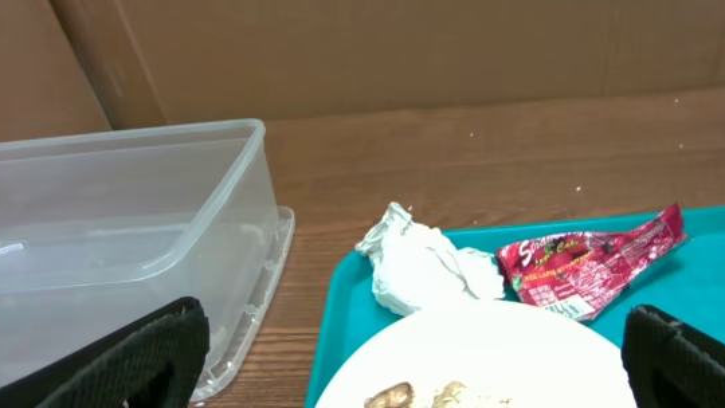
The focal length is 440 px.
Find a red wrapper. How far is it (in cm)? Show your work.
Location: (569, 271)
Opposite edges: (516, 289), (663, 254)
Apparent size = √((663 - 516)² + (289 - 254)²) = 151 px
True size ≈ 10.6 cm
Depth = focal length × true size / apparent size = 440 × 10.6 / 151 = 30.9 cm
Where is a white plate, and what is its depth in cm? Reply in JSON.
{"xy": [510, 348], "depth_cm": 25.5}
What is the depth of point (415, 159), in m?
0.497
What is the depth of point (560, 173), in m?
0.442
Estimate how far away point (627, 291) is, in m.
0.299
